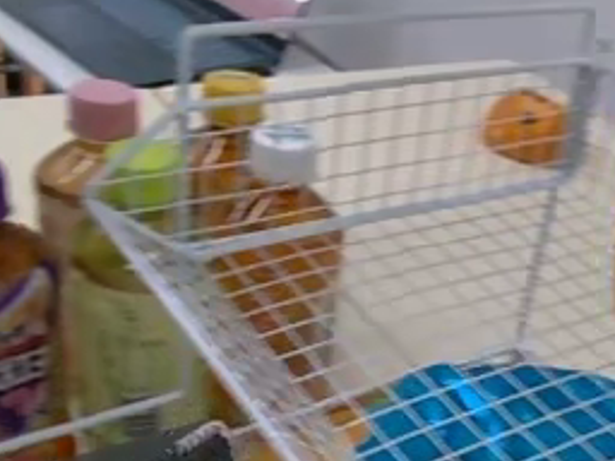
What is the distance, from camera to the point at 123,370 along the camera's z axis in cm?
41.9

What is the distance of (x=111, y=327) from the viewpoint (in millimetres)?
412

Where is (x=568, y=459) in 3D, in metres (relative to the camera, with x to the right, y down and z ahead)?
(0.102, 0.090, 0.354)

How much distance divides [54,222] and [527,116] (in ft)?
1.379

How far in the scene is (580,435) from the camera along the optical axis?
35.7cm

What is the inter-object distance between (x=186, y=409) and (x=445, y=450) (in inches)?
5.35

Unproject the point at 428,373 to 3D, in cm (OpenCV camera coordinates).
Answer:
(4.7, 5.5, 36.2)

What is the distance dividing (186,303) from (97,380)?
0.566 ft

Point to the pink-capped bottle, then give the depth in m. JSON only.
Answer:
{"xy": [63, 181], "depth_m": 0.448}

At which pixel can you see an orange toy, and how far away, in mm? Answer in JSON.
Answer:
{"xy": [527, 126], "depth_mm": 754}

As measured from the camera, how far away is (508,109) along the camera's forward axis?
770mm

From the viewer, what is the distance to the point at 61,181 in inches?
17.65

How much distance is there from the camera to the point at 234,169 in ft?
1.393

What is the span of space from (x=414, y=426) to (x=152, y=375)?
0.420ft

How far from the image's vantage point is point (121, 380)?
422 millimetres

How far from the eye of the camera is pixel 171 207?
13.88 inches
